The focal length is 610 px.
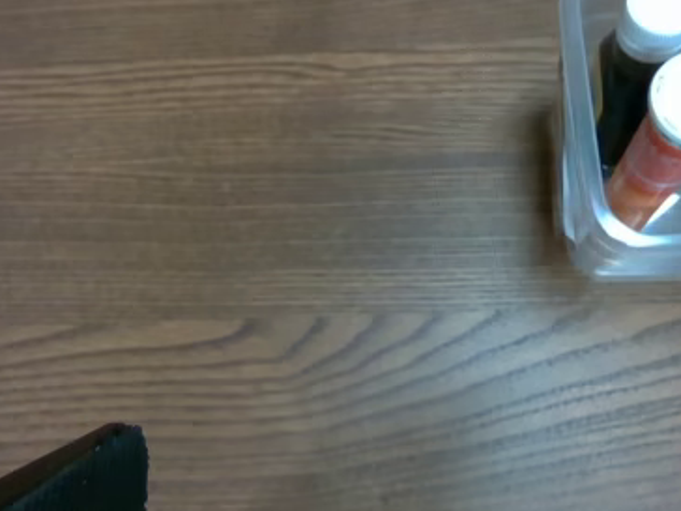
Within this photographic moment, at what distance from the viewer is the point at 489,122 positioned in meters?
0.339

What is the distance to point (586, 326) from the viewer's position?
301mm

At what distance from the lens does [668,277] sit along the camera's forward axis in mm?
298

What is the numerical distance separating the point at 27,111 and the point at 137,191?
0.092 meters

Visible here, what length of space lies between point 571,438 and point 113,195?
283mm

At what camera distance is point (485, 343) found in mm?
308

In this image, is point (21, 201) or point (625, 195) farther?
point (21, 201)

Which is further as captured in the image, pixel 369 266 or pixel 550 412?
pixel 369 266

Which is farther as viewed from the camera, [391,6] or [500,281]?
[391,6]

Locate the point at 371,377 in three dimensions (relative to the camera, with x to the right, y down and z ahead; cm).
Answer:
(1.7, 6.2, 31.4)

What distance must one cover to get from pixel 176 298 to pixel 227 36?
0.163 m

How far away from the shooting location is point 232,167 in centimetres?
35.9

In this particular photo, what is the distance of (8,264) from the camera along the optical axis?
0.367m

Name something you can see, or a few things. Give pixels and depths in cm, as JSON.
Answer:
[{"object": "orange bottle", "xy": [676, 143], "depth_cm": 18.0}]

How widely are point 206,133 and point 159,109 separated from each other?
0.112 feet

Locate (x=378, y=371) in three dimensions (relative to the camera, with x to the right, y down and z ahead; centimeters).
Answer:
(2.1, 6.0, 31.4)

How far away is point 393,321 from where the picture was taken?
0.320 m

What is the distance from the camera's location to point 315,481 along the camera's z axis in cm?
30.6
